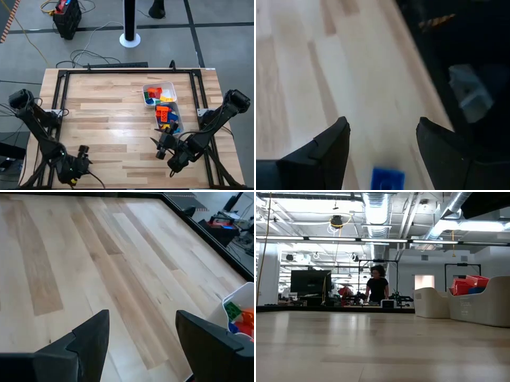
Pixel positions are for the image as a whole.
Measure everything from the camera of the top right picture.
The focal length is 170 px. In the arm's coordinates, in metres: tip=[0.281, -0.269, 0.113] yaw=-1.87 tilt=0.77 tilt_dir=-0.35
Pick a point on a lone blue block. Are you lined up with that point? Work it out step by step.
Lone blue block: pixel (387, 178)
Where the gripper would land if lowered vertically: (371, 147)
Error right in the image ≈ 0.016 m
Error up in the image ≈ -0.034 m
Image right, in the arm's axes = (cos(yaw), sin(yaw)) = (cos(-1.87), sin(-1.87)) = (-0.295, -0.956)
Image up, in the arm's axes = (-sin(yaw), cos(yaw)) = (0.956, -0.295)
Move = error right · image right + error up · image up = 0.016 · (-0.295, -0.956) + (-0.034) · (0.956, -0.295) = (-0.037, -0.005) m
Target = tip + move = (0.281, -0.269) + (-0.037, -0.005) = (0.244, -0.274) m
Length of the move = √((-0.037)² + (-0.005)²) = 0.037 m
Lined up (within 0.02 m)? 0.037 ≥ 0.02, so no
